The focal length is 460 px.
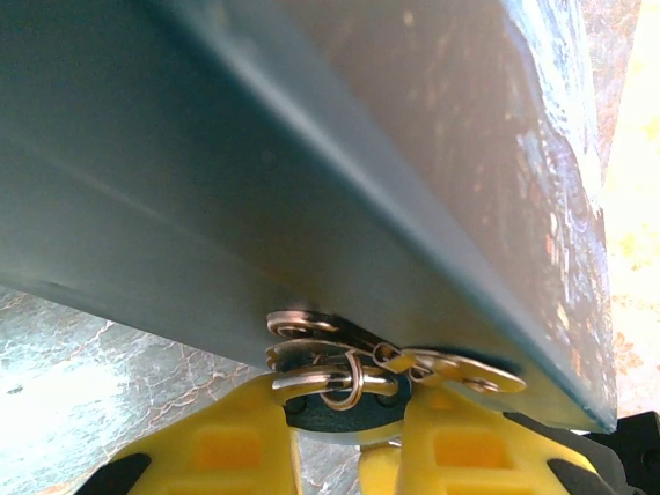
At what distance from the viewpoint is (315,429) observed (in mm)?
90

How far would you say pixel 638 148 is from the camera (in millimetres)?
542

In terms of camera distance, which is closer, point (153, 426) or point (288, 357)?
point (288, 357)

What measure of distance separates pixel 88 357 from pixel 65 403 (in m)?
0.013

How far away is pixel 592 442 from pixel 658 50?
582 millimetres

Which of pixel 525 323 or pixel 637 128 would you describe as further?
pixel 637 128

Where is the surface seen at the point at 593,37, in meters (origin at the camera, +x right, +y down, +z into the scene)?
(0.222, -0.177, 0.372)

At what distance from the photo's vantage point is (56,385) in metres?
0.120

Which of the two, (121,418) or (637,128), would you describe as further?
(637,128)

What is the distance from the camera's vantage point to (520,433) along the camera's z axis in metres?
0.069

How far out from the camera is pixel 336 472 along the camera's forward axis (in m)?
0.222

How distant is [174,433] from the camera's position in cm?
7.1

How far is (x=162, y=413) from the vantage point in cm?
14.5

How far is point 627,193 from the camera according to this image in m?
0.553

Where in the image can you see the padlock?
(335, 413)

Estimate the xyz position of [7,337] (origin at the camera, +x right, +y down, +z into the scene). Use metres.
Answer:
(-0.077, 0.021, 0.110)

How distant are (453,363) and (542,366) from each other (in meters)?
0.013
